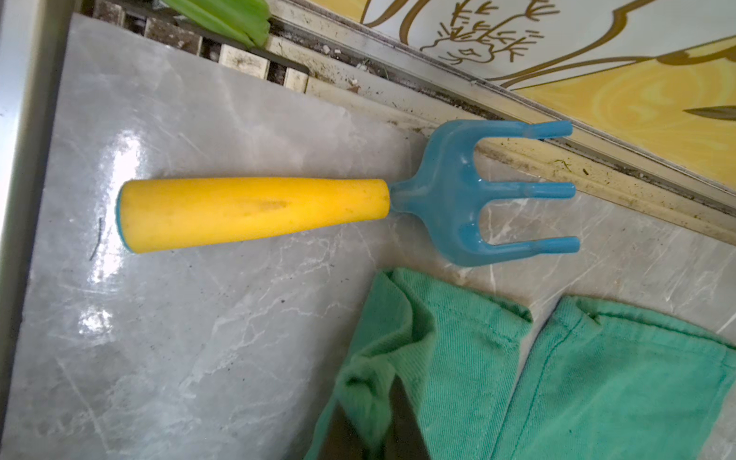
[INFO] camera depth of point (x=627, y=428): 25 centimetres
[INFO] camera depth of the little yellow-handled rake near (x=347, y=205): 13 centimetres
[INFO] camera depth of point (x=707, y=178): 30 centimetres
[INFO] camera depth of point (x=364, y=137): 15 centimetres
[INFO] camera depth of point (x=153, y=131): 12 centimetres
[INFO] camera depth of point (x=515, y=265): 19 centimetres
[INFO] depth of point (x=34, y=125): 11 centimetres
